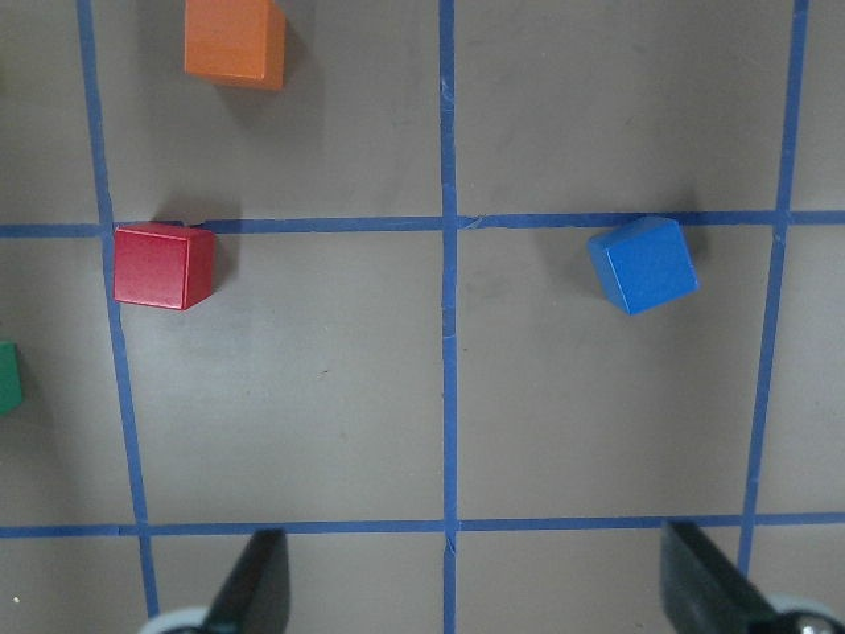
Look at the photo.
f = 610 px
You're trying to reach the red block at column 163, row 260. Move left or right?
left
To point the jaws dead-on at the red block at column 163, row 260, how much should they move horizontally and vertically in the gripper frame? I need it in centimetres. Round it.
18 left, then 7 up
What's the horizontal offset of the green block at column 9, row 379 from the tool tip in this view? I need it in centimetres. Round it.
32 left
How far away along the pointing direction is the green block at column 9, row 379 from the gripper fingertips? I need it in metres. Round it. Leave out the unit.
0.29
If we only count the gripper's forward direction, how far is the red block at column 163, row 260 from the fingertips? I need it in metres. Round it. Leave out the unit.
0.24
